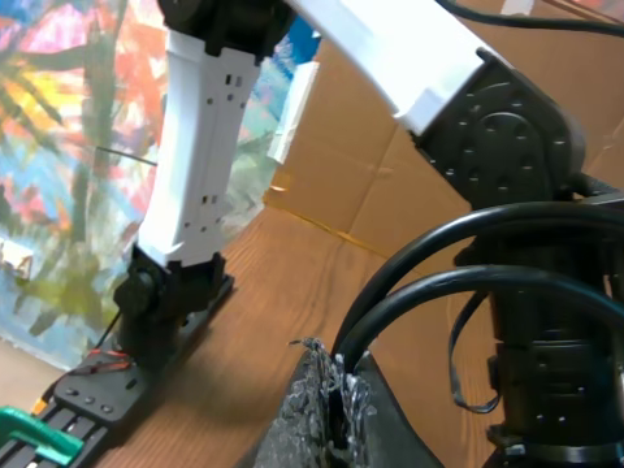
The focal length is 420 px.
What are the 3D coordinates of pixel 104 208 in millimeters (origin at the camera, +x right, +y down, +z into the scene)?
(-534, -66, 1103)

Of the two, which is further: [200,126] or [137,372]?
[137,372]

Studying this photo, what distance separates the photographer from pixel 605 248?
0.612ft

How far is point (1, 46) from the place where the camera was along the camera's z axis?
99.7 centimetres

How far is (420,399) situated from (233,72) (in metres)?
0.51

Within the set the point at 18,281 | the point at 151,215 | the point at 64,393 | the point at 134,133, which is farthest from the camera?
the point at 18,281

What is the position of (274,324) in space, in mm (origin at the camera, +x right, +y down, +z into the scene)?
(-55, 135, 635)

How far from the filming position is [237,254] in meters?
0.77

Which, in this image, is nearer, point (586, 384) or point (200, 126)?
point (586, 384)

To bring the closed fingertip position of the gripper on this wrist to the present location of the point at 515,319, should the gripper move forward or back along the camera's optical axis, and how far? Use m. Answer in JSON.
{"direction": "forward", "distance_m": 0.104}

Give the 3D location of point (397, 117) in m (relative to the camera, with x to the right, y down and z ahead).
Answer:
(0.044, -0.060, 0.215)

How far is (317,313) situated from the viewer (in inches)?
27.40

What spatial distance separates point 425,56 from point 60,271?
4.180 feet

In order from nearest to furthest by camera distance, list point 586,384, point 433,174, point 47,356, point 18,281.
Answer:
point 586,384 → point 433,174 → point 18,281 → point 47,356

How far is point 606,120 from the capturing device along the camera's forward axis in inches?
30.49

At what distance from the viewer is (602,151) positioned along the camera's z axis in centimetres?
79.4

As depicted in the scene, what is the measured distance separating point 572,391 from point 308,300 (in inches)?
21.67

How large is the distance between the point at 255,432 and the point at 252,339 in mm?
144

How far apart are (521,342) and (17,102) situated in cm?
123.5

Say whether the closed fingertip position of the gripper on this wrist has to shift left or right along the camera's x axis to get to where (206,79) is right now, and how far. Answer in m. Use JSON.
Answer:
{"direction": "left", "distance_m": 0.082}

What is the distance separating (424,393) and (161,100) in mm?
814

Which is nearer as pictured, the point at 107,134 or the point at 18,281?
the point at 107,134

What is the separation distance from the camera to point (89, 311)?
1.25 meters

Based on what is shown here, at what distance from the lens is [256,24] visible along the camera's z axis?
31.4cm

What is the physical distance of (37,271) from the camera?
4.013ft

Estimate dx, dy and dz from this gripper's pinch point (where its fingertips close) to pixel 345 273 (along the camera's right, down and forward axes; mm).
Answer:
(64, 45, 751)

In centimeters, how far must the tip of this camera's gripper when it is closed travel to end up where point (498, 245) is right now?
13.6
